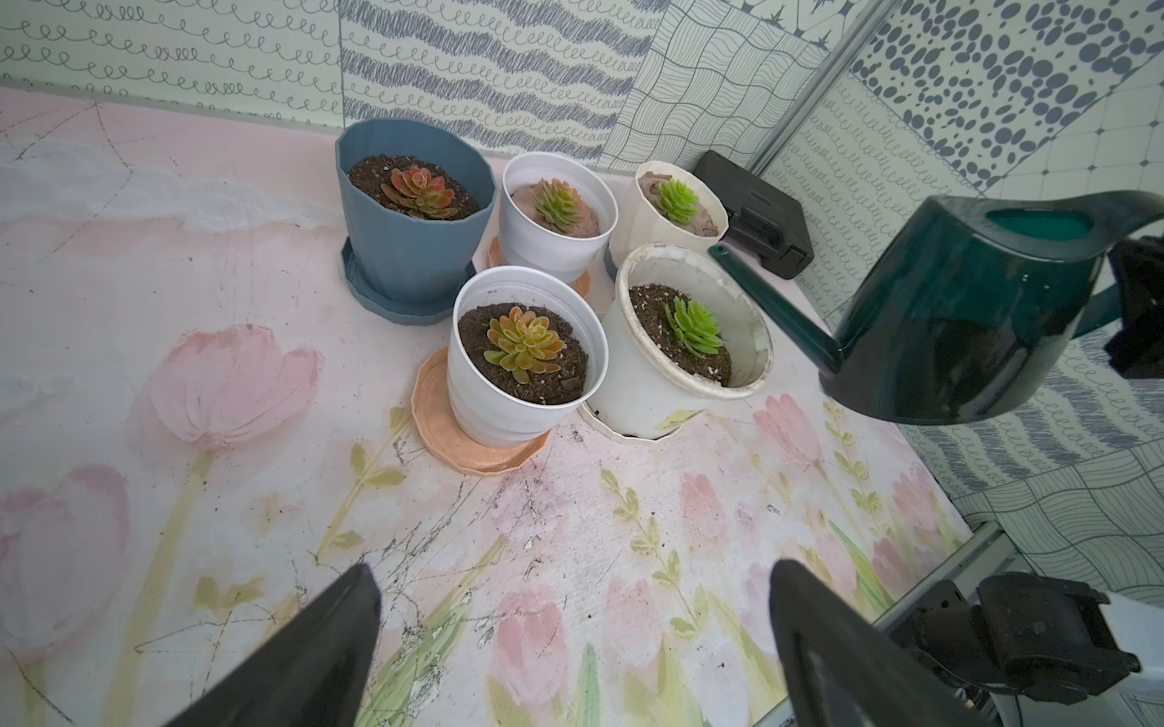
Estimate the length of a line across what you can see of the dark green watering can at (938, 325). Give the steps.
Physical size ≈ 16.1 cm
Edge pixels: (935, 196), (941, 423)
Size in pixels = √((941 - 935)² + (423 - 196)²) = 227 px
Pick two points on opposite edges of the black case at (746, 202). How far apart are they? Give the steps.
Physical size ≈ 27.3 cm
Edge pixels: (699, 159), (810, 262)
Size in pixels = √((810 - 699)² + (262 - 159)²) = 151 px
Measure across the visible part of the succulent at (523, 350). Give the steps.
Physical size ≈ 5.7 cm
Edge pixels: (516, 380), (533, 311)
Size in pixels = √((533 - 516)² + (380 - 311)²) = 71 px
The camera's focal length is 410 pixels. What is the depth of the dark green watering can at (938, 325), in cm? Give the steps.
Distance = focal length × physical size / size in pixels = 410 × 16.1 / 227 = 29.1 cm
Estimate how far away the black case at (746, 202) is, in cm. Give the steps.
Distance = focal length × physical size / size in pixels = 410 × 27.3 / 151 = 74.1 cm
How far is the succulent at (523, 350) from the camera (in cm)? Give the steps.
Distance = focal length × physical size / size in pixels = 410 × 5.7 / 71 = 32.9 cm
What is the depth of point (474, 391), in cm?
29.8
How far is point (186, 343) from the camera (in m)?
0.334
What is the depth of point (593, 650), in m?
0.332
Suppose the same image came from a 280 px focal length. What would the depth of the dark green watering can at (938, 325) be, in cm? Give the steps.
Distance = focal length × physical size / size in pixels = 280 × 16.1 / 227 = 19.9 cm
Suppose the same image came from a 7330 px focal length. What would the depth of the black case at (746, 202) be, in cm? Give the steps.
Distance = focal length × physical size / size in pixels = 7330 × 27.3 / 151 = 1325.2 cm
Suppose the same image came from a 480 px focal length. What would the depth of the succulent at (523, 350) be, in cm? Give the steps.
Distance = focal length × physical size / size in pixels = 480 × 5.7 / 71 = 38.5 cm
